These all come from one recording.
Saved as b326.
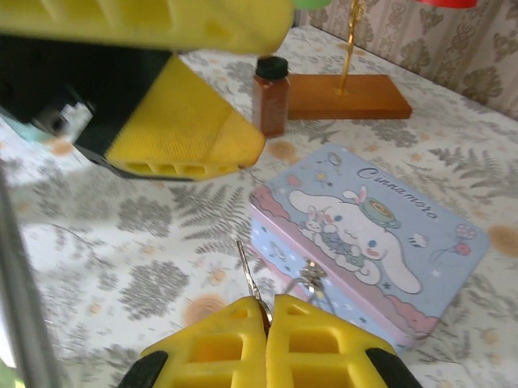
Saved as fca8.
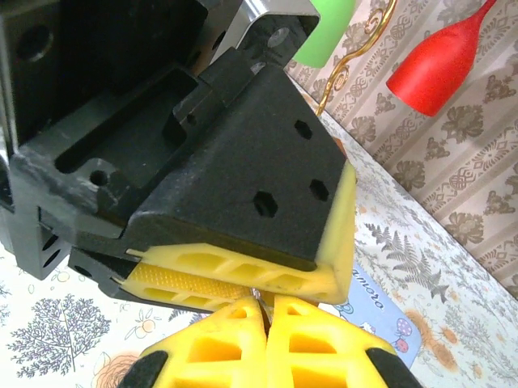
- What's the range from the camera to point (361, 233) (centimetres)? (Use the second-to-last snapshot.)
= 26.0
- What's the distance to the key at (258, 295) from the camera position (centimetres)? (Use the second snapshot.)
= 8.8
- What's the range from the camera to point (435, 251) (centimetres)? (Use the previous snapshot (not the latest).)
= 24.9
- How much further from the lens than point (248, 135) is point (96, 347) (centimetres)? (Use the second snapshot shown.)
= 16.8
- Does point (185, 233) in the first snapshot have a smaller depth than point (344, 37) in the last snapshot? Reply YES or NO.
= YES.
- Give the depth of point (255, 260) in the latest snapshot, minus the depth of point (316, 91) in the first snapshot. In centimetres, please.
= -47.0
